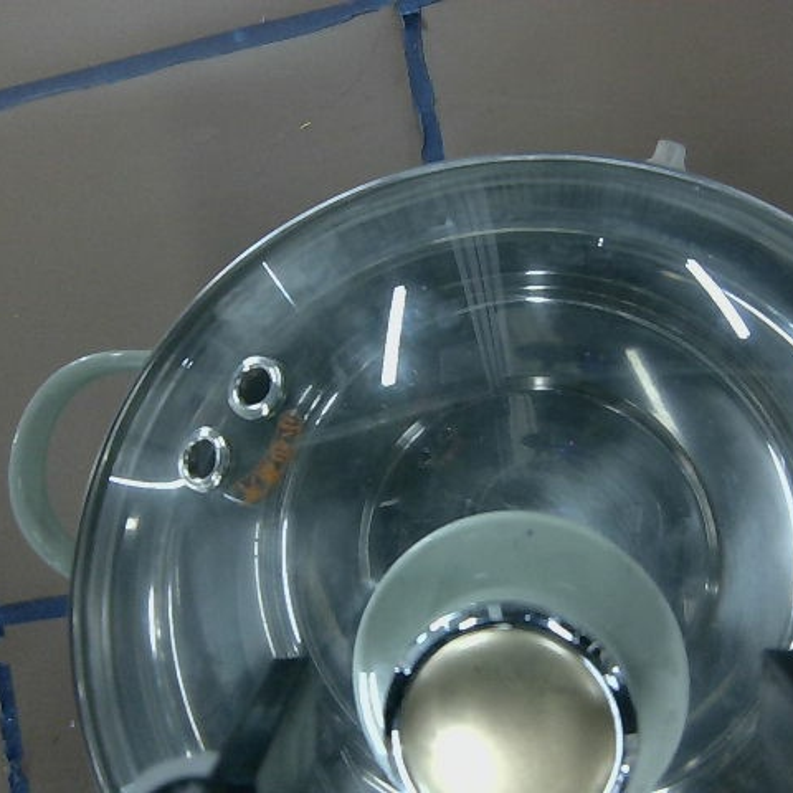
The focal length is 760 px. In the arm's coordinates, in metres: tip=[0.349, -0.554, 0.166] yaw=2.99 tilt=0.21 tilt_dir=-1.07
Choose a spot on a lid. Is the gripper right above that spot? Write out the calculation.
Lid: at (660, 436)
Where the gripper would land: (531, 679)
Error right in the picture: about 0.040 m
Error up in the picture: about 0.052 m
Picture right, in the arm's axes = (cos(yaw), sin(yaw)) = (cos(2.99), sin(2.99)) = (-0.989, 0.151)
Picture up, in the arm's axes = (-sin(yaw), cos(yaw)) = (-0.151, -0.989)
Move = error right * picture right + error up * picture up = 0.040 * (-0.989, 0.151) + 0.052 * (-0.151, -0.989) = (-0.047, -0.045) m
New position = tip + move = (0.349, -0.554) + (-0.047, -0.045) = (0.302, -0.599) m
Distance to move = sqrt((-0.047)^2 + (-0.045)^2) = 0.065 m
Lined up (within 0.02 m)? 0.065 >= 0.02, so no
